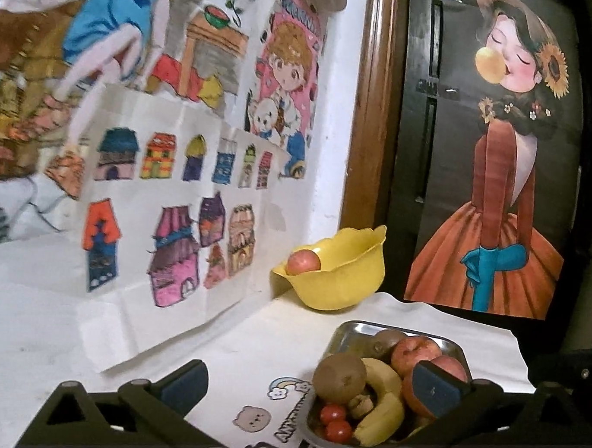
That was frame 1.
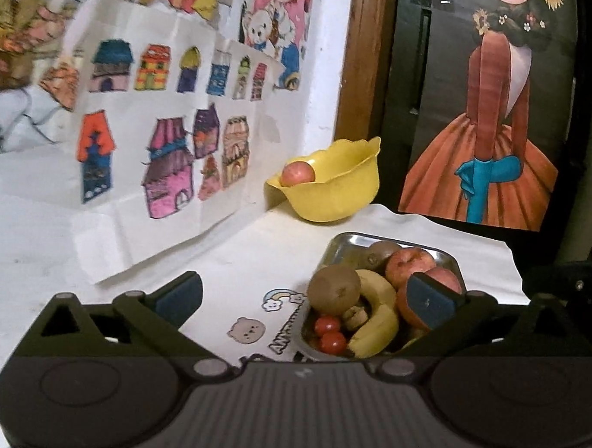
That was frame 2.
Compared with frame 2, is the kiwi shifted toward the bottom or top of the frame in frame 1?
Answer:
bottom
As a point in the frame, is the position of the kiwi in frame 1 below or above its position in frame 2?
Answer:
below
